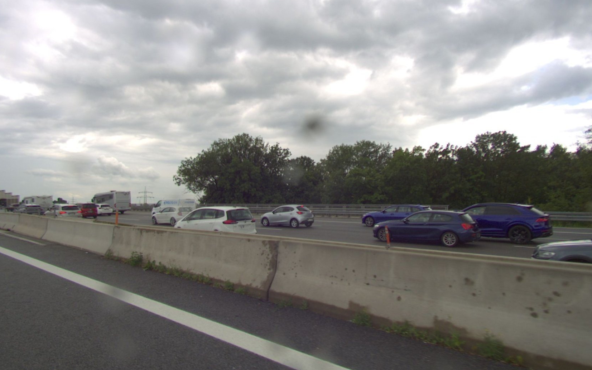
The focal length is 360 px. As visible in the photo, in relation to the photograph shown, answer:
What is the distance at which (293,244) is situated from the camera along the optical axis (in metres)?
10.2

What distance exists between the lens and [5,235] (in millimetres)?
14345

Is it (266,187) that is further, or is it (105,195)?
(266,187)

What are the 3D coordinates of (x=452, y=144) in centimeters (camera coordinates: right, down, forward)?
(3109, -778, 7376)

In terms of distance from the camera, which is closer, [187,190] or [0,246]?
[0,246]

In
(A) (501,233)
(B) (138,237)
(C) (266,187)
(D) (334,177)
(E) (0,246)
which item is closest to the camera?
(B) (138,237)

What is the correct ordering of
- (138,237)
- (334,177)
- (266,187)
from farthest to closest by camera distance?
(266,187) → (334,177) → (138,237)

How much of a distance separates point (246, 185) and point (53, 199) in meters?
35.1

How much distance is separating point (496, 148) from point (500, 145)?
2.47 metres

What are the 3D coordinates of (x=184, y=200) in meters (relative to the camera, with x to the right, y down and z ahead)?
(-9.70, 1.33, 30.44)

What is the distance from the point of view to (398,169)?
74.7 meters

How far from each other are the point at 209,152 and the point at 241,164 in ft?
26.8

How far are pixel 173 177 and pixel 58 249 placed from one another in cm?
6662

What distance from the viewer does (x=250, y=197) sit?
252 ft

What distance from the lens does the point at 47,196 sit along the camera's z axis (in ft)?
151

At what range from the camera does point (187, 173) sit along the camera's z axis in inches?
2961

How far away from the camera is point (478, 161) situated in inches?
2884

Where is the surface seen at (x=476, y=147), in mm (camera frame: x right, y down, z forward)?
(36538, -7475, 75437)

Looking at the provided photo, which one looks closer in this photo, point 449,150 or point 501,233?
point 501,233

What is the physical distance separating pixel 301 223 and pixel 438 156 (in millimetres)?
57082

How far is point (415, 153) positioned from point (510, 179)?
21.4 m

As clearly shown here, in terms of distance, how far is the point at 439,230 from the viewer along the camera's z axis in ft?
47.3

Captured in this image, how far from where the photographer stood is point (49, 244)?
1127 centimetres
